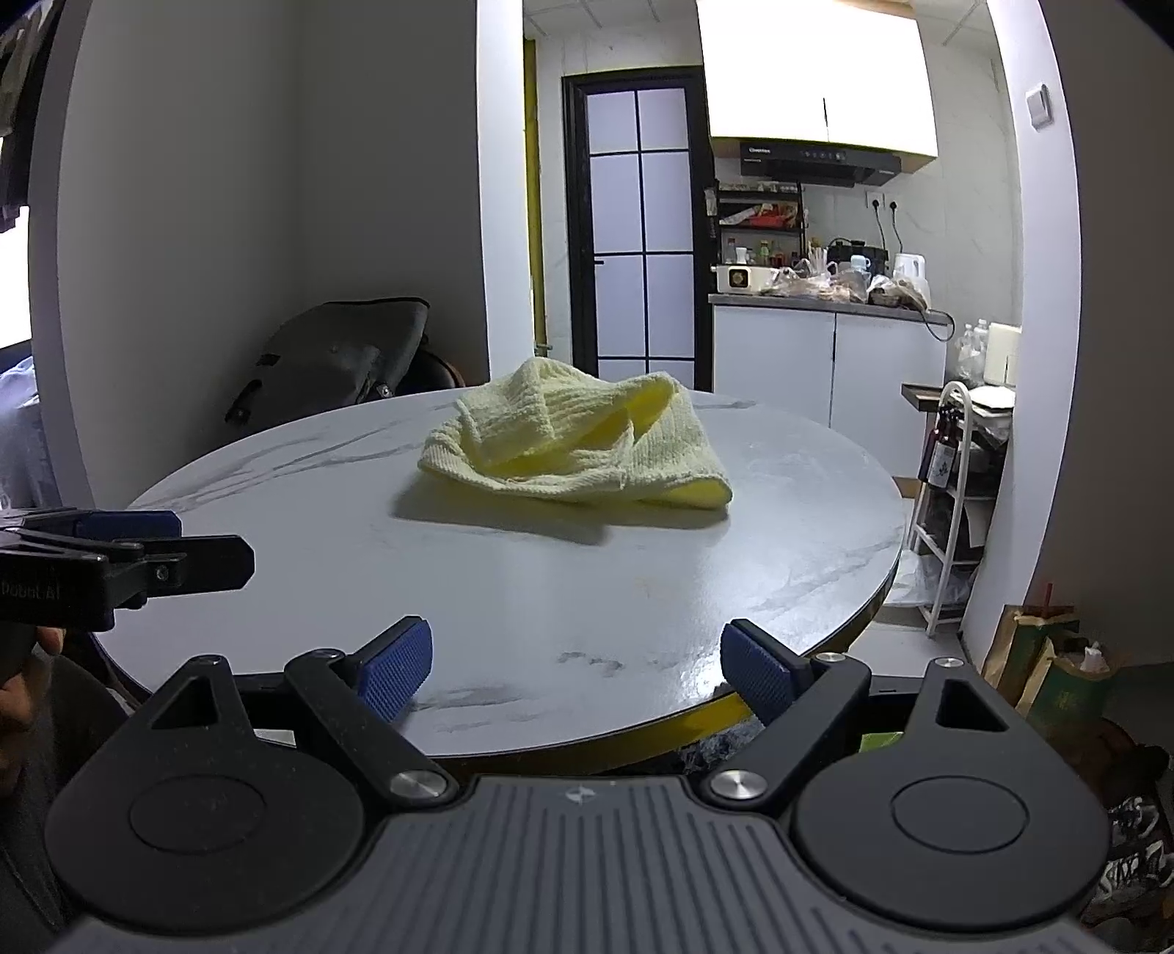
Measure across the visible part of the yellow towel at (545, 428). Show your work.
Actual size ~ 15.6 cm
Edge pixels: (455, 417), (711, 449)
Apparent size = sqrt((711 - 455)**2 + (449 - 417)**2) = 258 px
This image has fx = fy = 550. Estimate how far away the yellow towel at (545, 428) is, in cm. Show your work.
Distance = focal length * actual size / apparent size = 550 * 15.6 / 258 = 33.3 cm
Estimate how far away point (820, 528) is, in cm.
25.1
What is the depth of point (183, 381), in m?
0.805
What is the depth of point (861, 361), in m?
1.872
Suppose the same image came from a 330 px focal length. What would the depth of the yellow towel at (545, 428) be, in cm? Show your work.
Distance = focal length * actual size / apparent size = 330 * 15.6 / 258 = 20.0 cm
